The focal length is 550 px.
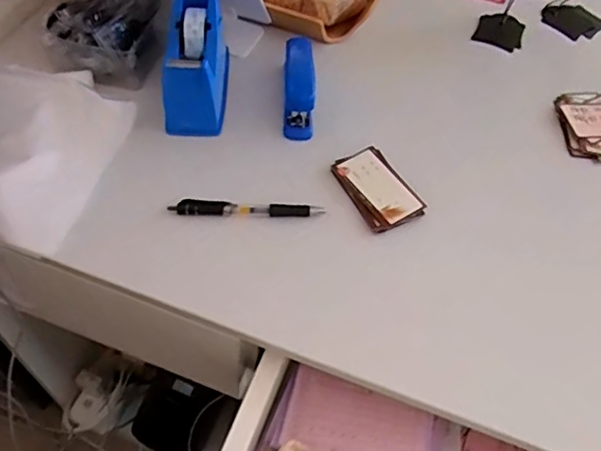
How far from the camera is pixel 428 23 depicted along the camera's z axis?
0.680 metres

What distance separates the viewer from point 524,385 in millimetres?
631

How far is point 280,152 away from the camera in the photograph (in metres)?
0.577

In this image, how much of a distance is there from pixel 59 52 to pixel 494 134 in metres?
0.484

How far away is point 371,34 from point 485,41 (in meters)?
0.155

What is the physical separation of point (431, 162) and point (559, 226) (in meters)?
0.158

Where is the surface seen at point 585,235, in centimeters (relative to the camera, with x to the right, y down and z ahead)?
(31.5, 1.1, 60.6)

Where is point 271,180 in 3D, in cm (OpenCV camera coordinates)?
(-3.0, -4.6, 56.8)

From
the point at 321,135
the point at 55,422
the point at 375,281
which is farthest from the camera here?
the point at 55,422

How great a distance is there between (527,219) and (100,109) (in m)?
0.472

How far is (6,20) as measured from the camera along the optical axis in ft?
2.001

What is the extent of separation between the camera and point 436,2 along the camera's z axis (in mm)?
710

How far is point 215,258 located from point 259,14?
1.096 ft

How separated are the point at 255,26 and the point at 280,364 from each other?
1.375ft

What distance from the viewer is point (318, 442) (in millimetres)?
479

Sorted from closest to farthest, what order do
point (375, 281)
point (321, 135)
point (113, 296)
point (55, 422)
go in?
point (113, 296)
point (321, 135)
point (375, 281)
point (55, 422)

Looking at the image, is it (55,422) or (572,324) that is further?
(55,422)

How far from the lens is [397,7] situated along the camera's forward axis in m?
0.675

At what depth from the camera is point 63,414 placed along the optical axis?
3.758 ft

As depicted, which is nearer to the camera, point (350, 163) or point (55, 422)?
point (350, 163)

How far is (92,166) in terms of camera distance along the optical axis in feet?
1.749

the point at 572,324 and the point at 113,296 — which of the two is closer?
the point at 113,296

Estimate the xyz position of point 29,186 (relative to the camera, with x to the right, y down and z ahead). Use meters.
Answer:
(-0.248, -0.036, 0.502)
